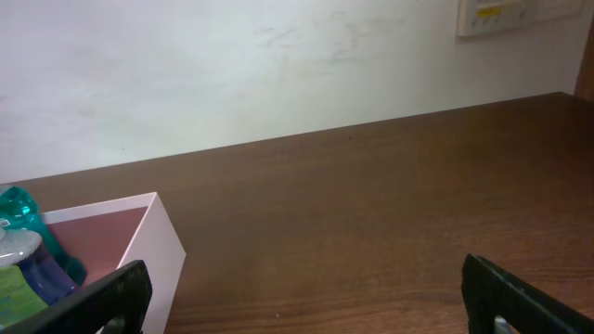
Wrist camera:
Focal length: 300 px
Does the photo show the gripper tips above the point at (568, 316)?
Yes
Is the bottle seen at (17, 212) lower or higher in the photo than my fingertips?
Higher
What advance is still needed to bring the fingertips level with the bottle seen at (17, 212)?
6.7 inches
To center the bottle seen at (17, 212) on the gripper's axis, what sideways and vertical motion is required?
Left 10.6 inches / down 3.5 inches
